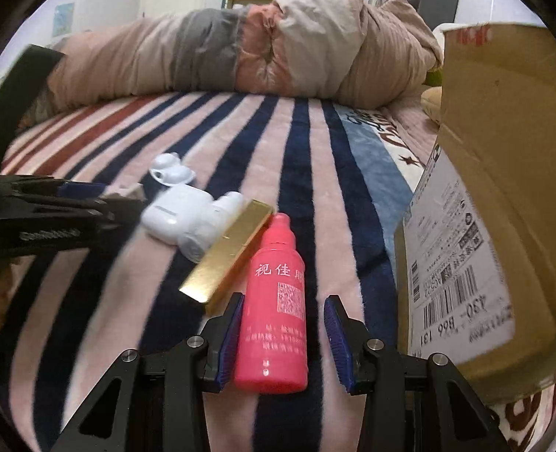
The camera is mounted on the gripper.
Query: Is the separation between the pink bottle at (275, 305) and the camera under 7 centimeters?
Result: No.
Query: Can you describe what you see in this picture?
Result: A small pinkish-red bottle stands near black gripper fingers on a cloth-covered surface, with a tan block, some white and clear plastic items, bunched fabric behind and a cardboard box on the right.
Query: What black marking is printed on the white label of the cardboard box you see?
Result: A barcode
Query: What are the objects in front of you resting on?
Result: A striped cloth
